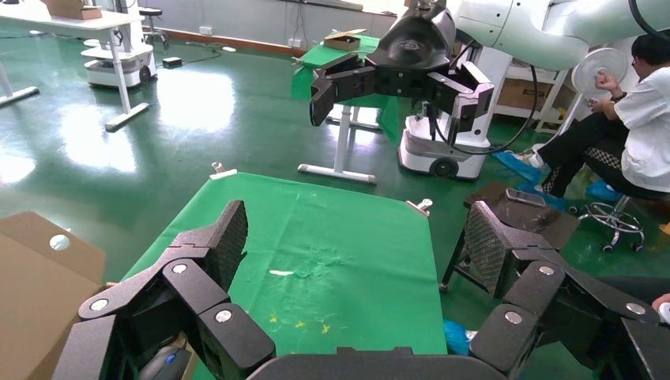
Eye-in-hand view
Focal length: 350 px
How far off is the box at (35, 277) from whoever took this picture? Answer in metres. 0.46 meters
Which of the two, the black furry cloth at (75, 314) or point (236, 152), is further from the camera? I don't see any black furry cloth in this image.
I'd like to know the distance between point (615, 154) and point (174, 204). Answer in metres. 2.34 meters
